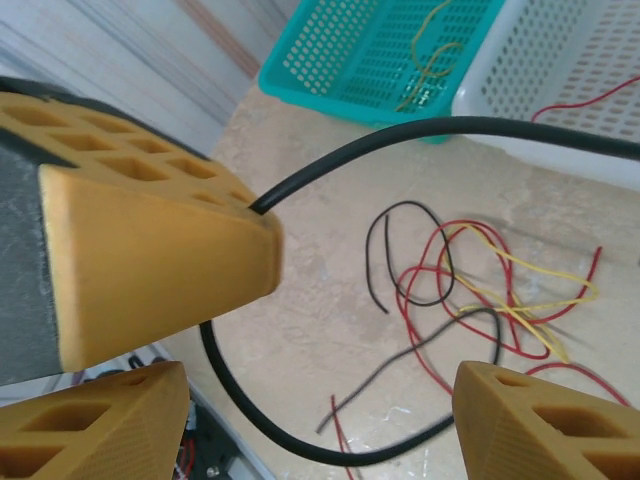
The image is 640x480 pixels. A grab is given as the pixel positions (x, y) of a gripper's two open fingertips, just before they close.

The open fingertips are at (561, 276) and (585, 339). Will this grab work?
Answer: Yes

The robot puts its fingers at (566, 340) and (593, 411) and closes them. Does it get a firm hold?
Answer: No

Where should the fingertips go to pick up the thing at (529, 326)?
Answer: [[542, 294], [554, 356]]

